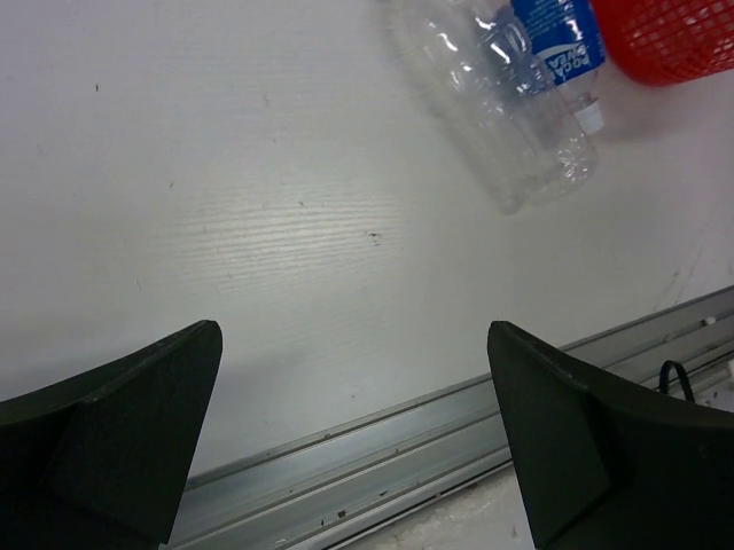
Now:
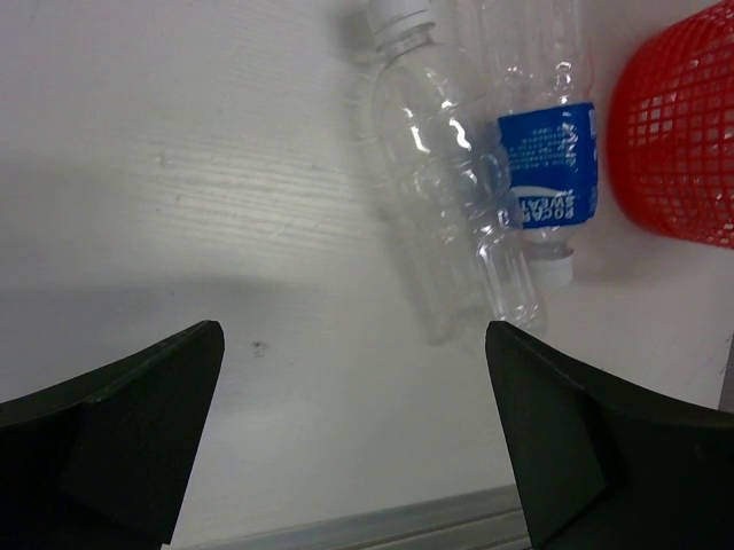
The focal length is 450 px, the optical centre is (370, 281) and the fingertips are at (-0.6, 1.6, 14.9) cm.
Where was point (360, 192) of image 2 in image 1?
[413, 99]
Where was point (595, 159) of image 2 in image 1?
[592, 11]
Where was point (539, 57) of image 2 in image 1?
out of view
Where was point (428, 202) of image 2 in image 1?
[468, 92]
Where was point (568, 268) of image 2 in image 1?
[597, 113]
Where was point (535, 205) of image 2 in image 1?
[555, 63]
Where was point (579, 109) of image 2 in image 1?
out of view
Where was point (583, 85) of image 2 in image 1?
out of view
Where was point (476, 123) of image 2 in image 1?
[491, 6]
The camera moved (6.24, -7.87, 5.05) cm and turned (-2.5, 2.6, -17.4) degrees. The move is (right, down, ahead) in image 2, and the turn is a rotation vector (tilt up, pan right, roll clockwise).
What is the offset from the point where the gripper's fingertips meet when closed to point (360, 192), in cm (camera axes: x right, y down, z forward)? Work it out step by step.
Same point in image 1: (413, 99)
Lens distortion: small
Without the rotation = (413, 99) rotated by (2.5, -2.6, 17.4) degrees = (449, 96)
Disparity in y = 96 - 192 = -96 px
Pixels from centre = 96 - 281 = -185 px
Depth = (focal length * move down - pixels from centre * move ahead) / disparity = (450 * (-7.87) - (-185) * 5.05) / (-96) = (-3541.5 - (-934.25)) / (-96) = -2607.25 / (-96) = 27.2 cm
Right of the camera = (x - centre x) * depth / focal length = (360 - 370) * 27.2 / 450 = -0.6 cm
Down from the camera = (y - centre y) * depth / focal length = (192 - 281) * 27.2 / 450 = -5.4 cm
From the fingertips = (right, down, depth) - fingertips = (-0.6, -5.4, 27.2) - (-0.6, 1.6, 14.9) = (0.0, -7.0, 12.3) cm
Between the fingers? no
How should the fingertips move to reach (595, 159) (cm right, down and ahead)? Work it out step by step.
Same point in image 1: (592, 11)
Lens distortion: small
Without the rotation = (592, 11) rotated by (2.5, -2.6, 17.4) degrees = (645, 68)
Disparity in y = 68 - 159 = -91 px
Pixels from centre = 68 - 281 = -213 px
Depth = (focal length * move down - pixels from centre * move ahead) / disparity = (450 * (-7.87) - (-213) * 5.05) / (-91) = (-3541.5 - (-1075.65)) / (-91) = -2465.85 / (-91) = 27.1 cm
Right of the camera ≈ 13.8 cm
Down from the camera ≈ -7.4 cm
From the fingertips = (right, down, depth) - fingertips = (13.8, -7.4, 27.1) - (-0.6, 1.6, 14.9) = (14.4, -9.0, 12.2) cm
Between the fingers? no
